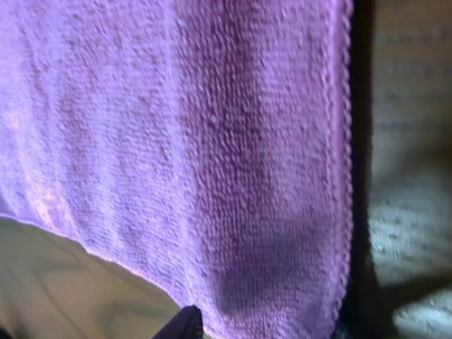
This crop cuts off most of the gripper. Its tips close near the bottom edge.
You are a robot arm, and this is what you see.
For a student exercise: find the displacement, in the gripper frame, from the fingertips to the cloth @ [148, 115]. I need it in cm.
Left: 3.6 cm; up: 4.8 cm; forward: 4.2 cm.
